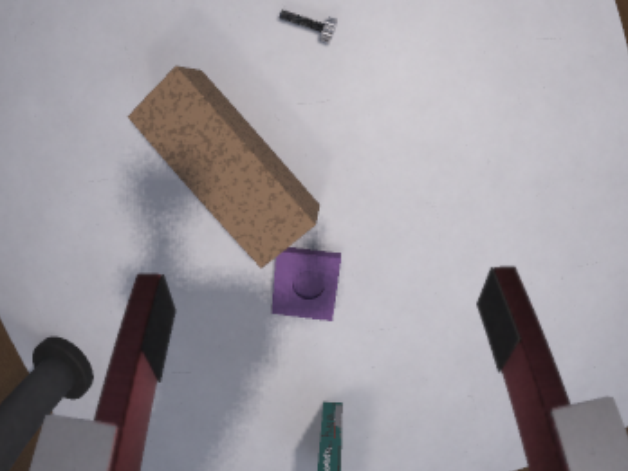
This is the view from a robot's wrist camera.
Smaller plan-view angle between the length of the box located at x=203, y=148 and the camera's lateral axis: 49 degrees
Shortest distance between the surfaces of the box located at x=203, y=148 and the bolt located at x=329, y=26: 9cm
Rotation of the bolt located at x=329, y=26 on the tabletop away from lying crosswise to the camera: 21 degrees
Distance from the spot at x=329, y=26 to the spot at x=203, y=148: 15cm
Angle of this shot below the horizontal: 72 degrees
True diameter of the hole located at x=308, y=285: 3cm
